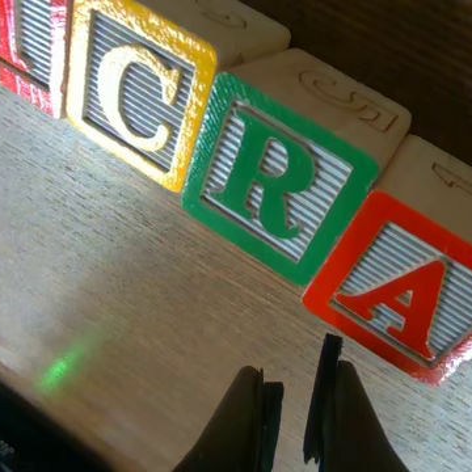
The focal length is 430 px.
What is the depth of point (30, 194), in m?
0.157
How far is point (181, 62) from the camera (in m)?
0.070
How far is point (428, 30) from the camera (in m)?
0.078
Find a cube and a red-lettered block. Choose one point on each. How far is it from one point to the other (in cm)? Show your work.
Cube: at (303, 133), depth ≈ 6.7 cm
Red-lettered block: at (8, 30), depth ≈ 8.2 cm
Gap in the image plane ≈ 6.1 cm
Depth gap = 8.2 - 6.7 = 1.5 cm
Total distance = sqrt(gap in the image plane^2 + depth gap^2) = sqrt(6.1^2 + 1.5^2) = 6.3 cm
